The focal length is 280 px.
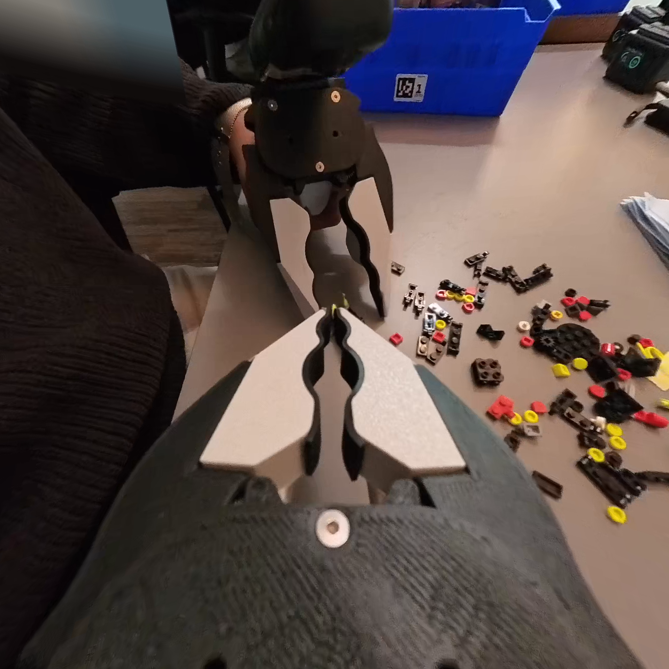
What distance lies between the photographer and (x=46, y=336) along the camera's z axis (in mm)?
158

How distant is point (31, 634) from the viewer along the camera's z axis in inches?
5.20

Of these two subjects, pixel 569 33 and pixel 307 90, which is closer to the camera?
pixel 307 90

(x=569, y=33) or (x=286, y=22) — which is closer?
(x=286, y=22)

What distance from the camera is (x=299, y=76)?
158 mm

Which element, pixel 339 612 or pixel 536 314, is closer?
pixel 339 612

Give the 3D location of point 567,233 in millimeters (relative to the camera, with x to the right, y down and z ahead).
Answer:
(229, -100, 276)

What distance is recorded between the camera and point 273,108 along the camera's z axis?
0.559ft

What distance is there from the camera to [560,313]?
8.89 inches

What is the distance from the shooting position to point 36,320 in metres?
0.157

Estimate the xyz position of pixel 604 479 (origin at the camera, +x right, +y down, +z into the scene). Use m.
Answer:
(0.161, 0.087, 0.168)

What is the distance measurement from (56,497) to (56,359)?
0.236 ft

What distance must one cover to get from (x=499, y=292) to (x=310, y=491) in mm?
219

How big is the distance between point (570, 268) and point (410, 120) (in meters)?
0.301

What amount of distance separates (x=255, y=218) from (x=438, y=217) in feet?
0.658

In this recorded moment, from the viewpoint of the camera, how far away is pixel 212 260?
4.067 ft

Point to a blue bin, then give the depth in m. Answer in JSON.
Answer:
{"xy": [452, 65], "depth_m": 0.351}

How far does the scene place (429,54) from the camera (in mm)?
345
